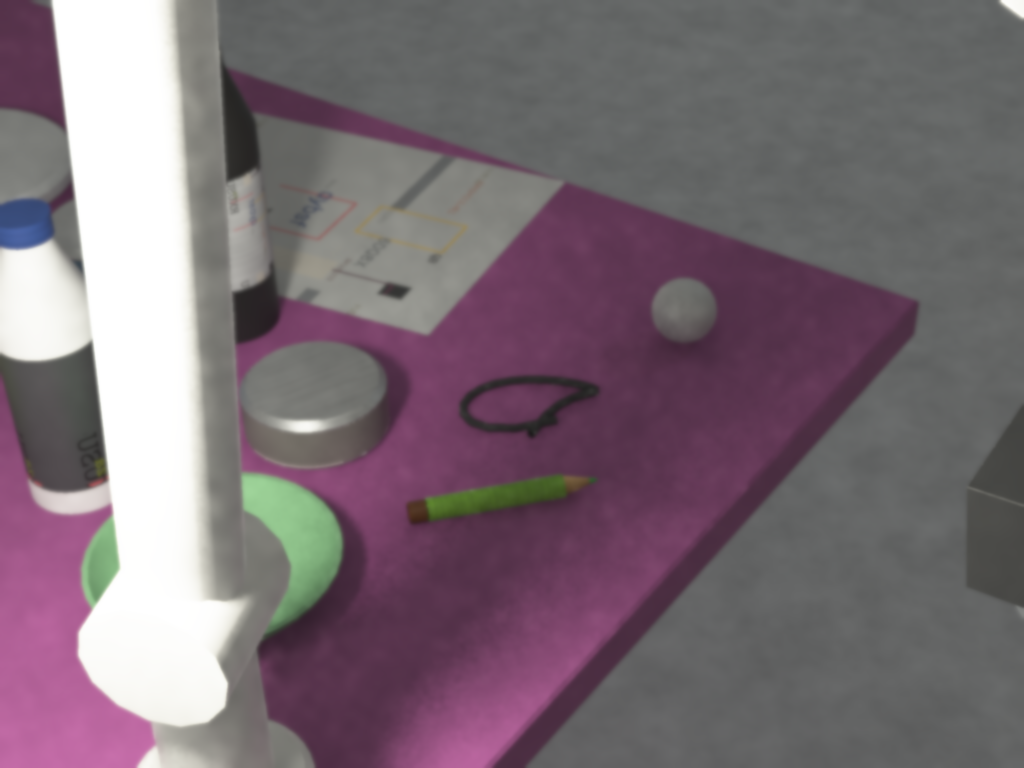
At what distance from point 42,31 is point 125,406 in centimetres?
94.8

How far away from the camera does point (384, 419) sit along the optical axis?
37.71 inches

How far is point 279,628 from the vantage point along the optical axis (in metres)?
0.807

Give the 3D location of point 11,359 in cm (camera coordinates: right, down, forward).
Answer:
(-25.9, -1.3, 86.0)

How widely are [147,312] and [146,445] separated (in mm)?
58

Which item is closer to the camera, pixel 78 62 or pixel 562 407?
pixel 78 62

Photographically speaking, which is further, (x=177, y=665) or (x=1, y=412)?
(x=1, y=412)

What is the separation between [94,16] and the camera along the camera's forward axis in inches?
18.88

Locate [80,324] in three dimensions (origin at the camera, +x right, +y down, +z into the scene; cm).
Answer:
(-22.3, -3.1, 85.8)

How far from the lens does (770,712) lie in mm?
1801

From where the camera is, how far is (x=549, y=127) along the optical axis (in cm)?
287.6

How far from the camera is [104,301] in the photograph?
0.547m

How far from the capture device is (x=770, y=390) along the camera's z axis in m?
0.996

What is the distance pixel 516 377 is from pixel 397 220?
0.211 meters

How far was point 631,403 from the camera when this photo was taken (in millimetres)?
989

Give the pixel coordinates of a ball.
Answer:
(684,310)

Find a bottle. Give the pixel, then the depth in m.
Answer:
(50, 363), 0.859 m

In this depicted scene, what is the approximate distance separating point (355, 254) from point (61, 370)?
304 millimetres

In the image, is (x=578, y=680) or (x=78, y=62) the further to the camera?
(x=578, y=680)
